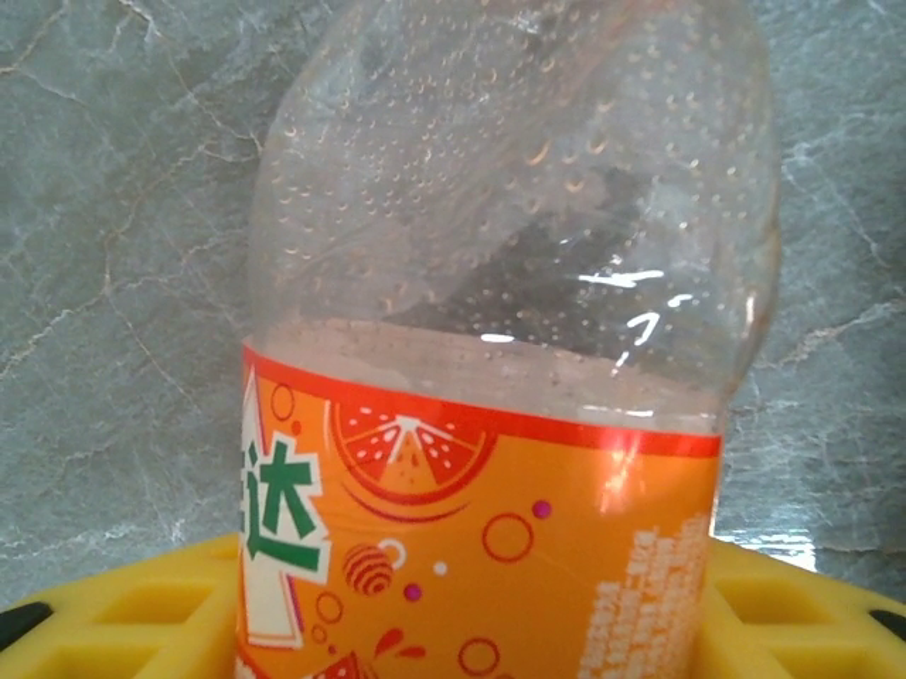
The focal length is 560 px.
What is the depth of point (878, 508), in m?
0.095
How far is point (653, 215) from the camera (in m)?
0.087
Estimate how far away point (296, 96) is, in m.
0.096
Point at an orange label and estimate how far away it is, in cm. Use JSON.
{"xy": [429, 538], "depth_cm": 5.1}
